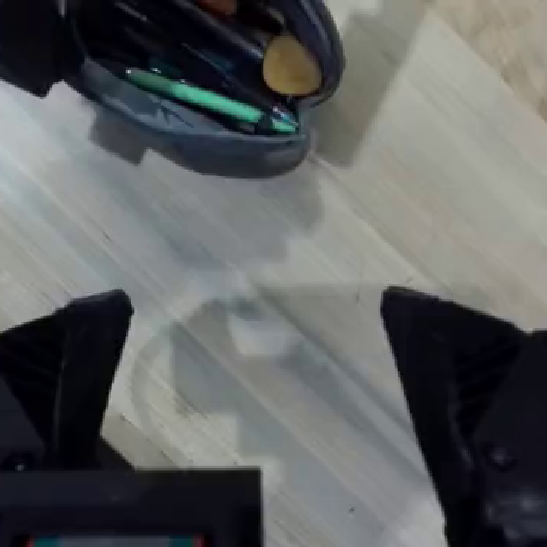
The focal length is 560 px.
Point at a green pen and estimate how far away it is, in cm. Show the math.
Location: (183, 91)
Edge pixels: (124, 72), (296, 129)
Span in the image = √((296 - 124)² + (129 - 72)²) = 181 px
Physical span ≈ 11.7 cm
Depth = focal length × physical span / span in the image = 560 × 11.7 / 181 = 36.2 cm
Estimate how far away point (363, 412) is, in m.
0.395
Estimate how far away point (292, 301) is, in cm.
39.4
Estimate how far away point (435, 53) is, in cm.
38.8
